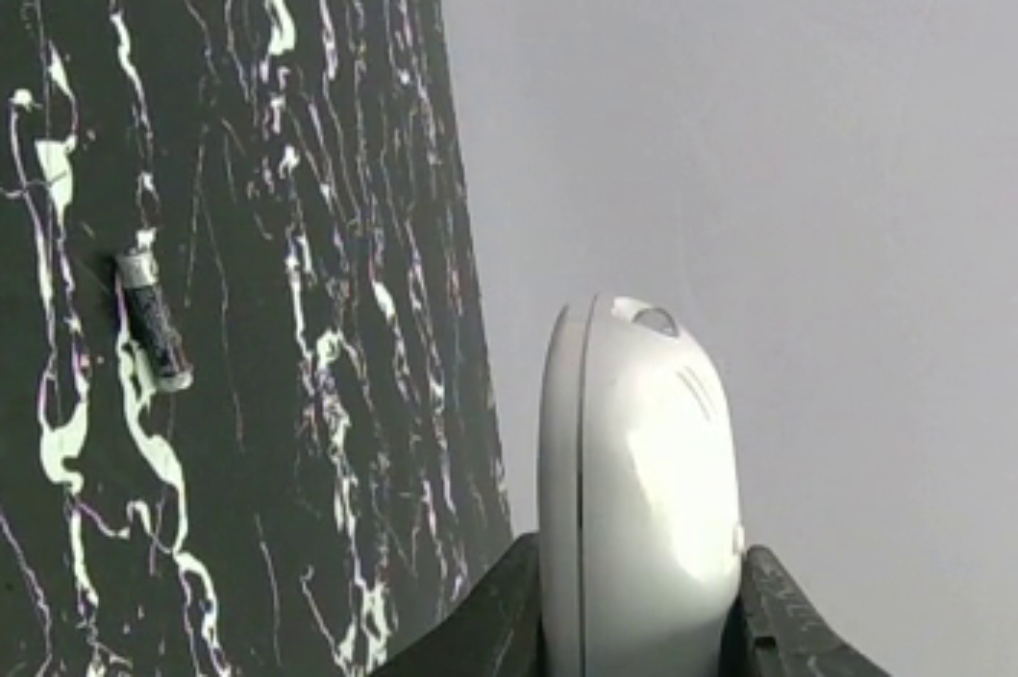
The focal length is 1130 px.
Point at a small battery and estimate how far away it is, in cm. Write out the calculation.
Position in the image: (148, 318)
Edges: (129, 251), (176, 391)
Size in pixels = sqrt((176 - 129)**2 + (391 - 251)**2) = 148 px
True size ~ 4.3 cm
Depth = focal length * true size / size in pixels = 1130 * 4.3 / 148 = 32.8 cm
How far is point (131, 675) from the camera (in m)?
0.308
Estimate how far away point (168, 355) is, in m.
0.333
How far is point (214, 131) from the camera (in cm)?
39.4
